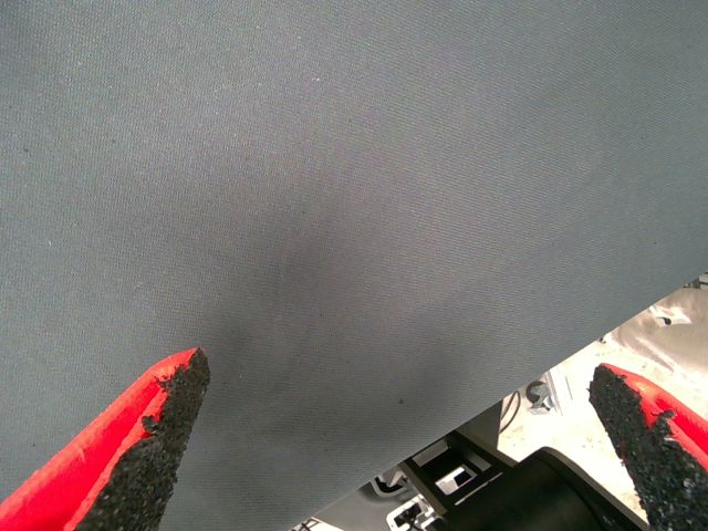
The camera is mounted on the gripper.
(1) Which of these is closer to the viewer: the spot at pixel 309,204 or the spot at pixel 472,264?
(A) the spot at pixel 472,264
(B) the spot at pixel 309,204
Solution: (B) the spot at pixel 309,204
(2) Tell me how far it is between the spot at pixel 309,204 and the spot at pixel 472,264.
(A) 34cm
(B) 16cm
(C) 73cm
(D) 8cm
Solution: (D) 8cm
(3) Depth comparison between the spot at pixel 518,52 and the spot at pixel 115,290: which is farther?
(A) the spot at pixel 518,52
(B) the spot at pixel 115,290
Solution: (A) the spot at pixel 518,52
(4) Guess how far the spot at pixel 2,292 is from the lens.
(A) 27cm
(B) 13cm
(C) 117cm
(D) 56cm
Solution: (B) 13cm
